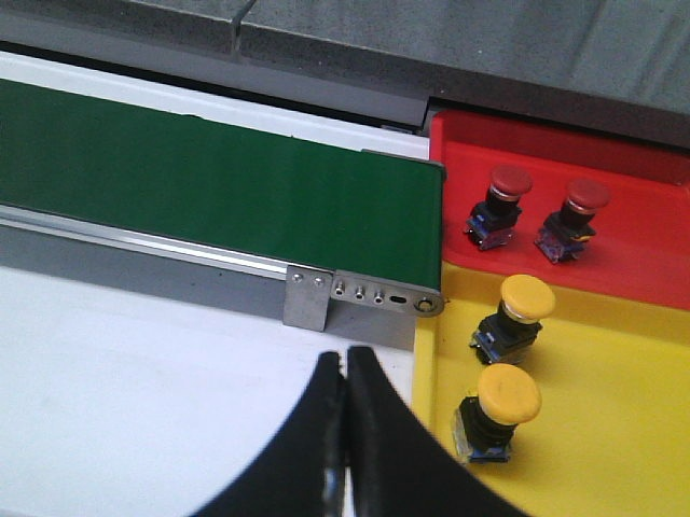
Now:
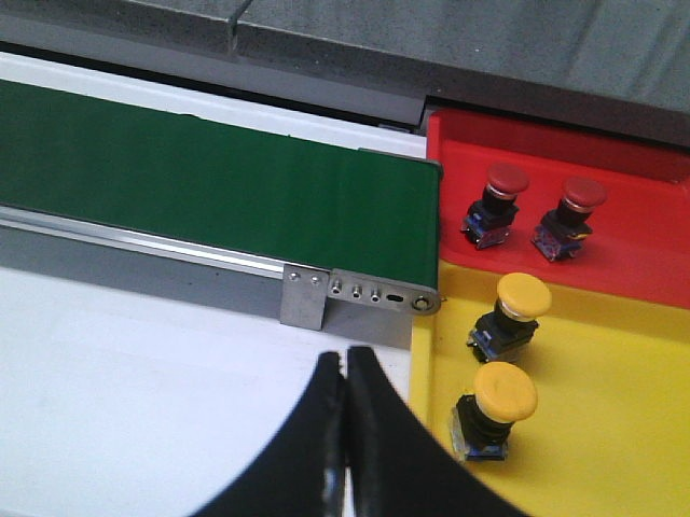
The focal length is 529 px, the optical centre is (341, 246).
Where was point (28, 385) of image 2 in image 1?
[30, 385]
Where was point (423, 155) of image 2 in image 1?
[426, 156]
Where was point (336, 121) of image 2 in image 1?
[338, 121]
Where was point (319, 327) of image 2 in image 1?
[322, 328]
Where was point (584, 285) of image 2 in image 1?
[588, 287]
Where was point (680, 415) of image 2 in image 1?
[684, 417]
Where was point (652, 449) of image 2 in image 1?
[656, 452]
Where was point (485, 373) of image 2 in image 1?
[489, 374]
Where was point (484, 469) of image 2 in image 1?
[487, 471]
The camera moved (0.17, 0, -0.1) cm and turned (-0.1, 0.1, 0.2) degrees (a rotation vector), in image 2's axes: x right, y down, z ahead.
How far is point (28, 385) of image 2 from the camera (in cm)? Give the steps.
In image 1: (30, 385)
Lens distortion: small
With the camera's turn undone = (30, 385) rotated by (0.1, -0.1, -0.2) degrees = (29, 385)
Shift in x = 29 - 28 = 1 px, too small to triangulate
Estimated depth ≈ 36.0 cm
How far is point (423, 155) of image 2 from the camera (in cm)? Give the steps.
In image 1: (426, 156)
Lens distortion: small
With the camera's turn undone = (426, 156) rotated by (0.1, -0.1, -0.2) degrees = (425, 155)
Shift in x = 425 - 423 = 2 px, too small to triangulate
Estimated depth ≈ 61.1 cm
